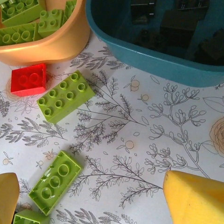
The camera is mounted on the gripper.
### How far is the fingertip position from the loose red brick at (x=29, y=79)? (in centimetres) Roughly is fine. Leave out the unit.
17

